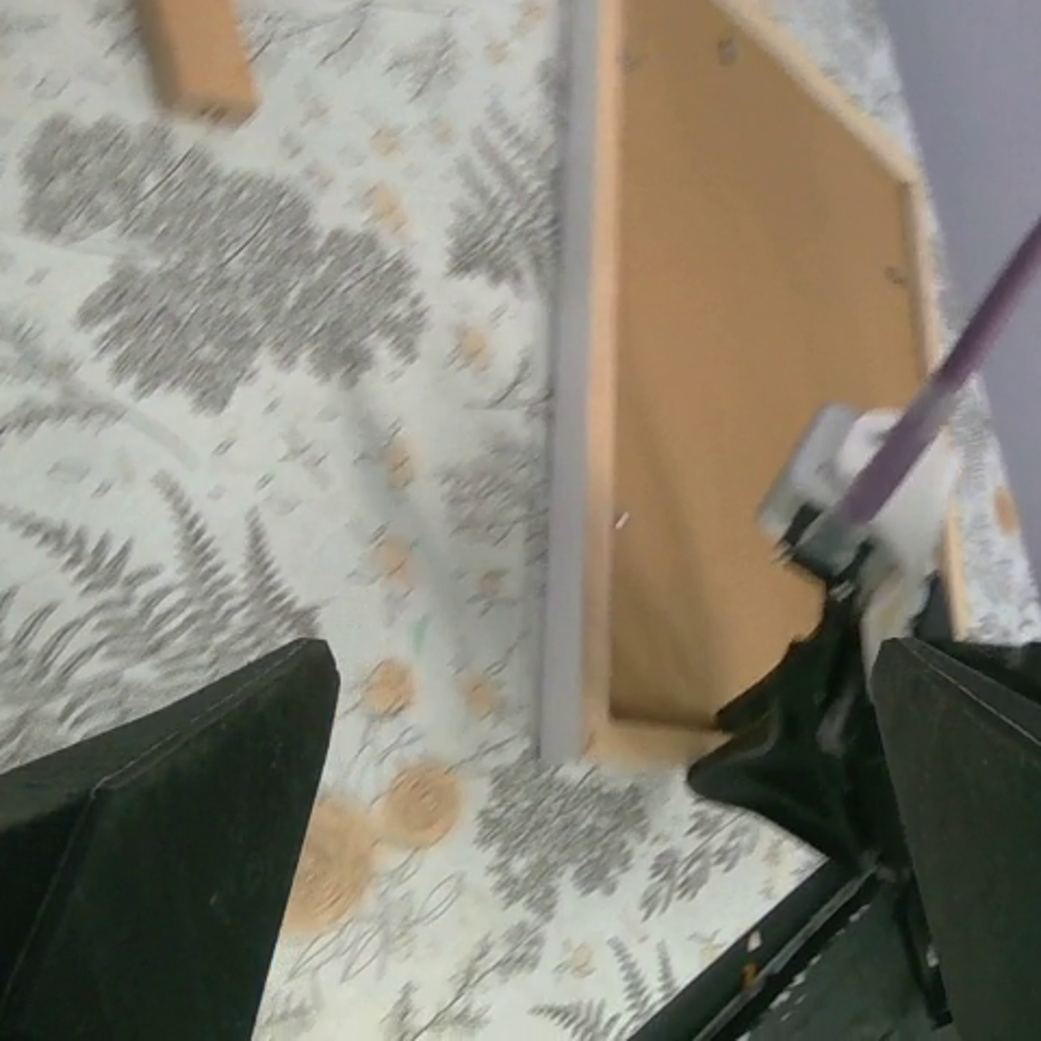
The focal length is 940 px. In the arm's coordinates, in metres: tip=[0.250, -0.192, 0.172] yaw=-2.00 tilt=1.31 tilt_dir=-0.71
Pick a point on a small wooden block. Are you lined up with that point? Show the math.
Small wooden block: at (194, 44)
Spot straight below the gripper: (189, 725)
Gap right in the image ≈ -0.035 m
Gap up in the image ≈ 0.205 m
Image right, in the arm's axes = (cos(yaw), sin(yaw)) = (cos(-2.00), sin(-2.00)) = (-0.416, -0.909)
Image up, in the arm's axes = (-sin(yaw), cos(yaw)) = (0.909, -0.416)
Move = gap right × image right + gap up × image up = -0.035 × (-0.416, -0.909) + 0.205 × (0.909, -0.416) = (0.201, -0.053) m
Goal = tip + move = (0.250, -0.192) + (0.201, -0.053) = (0.451, -0.245) m
Length of the move = √(0.201² + (-0.053)²) = 0.208 m
Lined up (within 0.02 m)? 0.208 ≥ 0.02, so no
